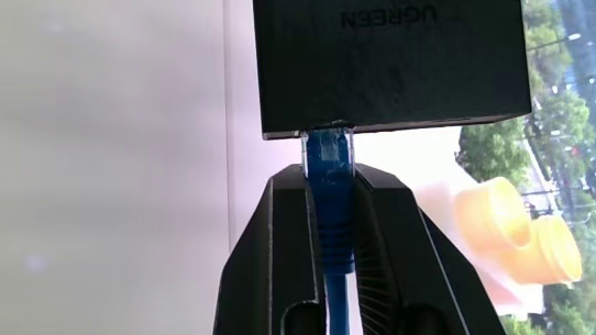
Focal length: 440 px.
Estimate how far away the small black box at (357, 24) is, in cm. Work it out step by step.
True size ≈ 5.4 cm
Edge pixels: (256, 34), (520, 10)
Apparent size = √((520 - 256)² + (34 - 10)²) = 265 px
Distance = focal length × true size / apparent size = 440 × 5.4 / 265 = 9.0 cm
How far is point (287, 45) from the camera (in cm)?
9.0
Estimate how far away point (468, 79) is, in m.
0.09
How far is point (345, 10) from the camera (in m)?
0.09
